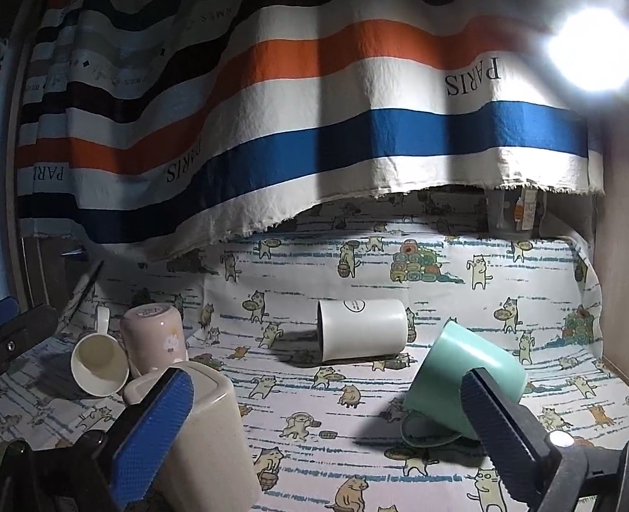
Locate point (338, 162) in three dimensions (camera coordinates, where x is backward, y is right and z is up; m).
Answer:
(-0.428, 0.033, 0.129)

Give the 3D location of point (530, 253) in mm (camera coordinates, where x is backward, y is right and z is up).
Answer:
(-403, 323, 8)

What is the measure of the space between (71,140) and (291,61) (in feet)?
1.491

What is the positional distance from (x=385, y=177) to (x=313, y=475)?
332 mm

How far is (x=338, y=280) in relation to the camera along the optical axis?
48.0 centimetres

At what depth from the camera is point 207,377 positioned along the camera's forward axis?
0.183 metres

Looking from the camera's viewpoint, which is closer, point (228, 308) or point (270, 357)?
point (270, 357)

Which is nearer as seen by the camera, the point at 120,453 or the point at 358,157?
the point at 120,453

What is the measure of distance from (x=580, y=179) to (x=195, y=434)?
514mm

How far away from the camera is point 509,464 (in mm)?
60

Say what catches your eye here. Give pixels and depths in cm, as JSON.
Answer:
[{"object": "white cup", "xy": [362, 329], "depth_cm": 38.1}, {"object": "cat-print cloth", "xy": [433, 489], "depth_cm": 17.8}, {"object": "green cup", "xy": [448, 375], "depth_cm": 22.1}]

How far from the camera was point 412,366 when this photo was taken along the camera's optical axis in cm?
37.4

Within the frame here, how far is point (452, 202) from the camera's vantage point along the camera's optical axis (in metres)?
0.569

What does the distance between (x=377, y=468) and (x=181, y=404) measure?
189 mm

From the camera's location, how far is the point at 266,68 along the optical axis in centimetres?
36.8

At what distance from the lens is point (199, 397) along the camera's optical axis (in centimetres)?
16.1

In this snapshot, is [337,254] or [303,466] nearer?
[303,466]

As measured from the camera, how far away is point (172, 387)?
0.094 metres
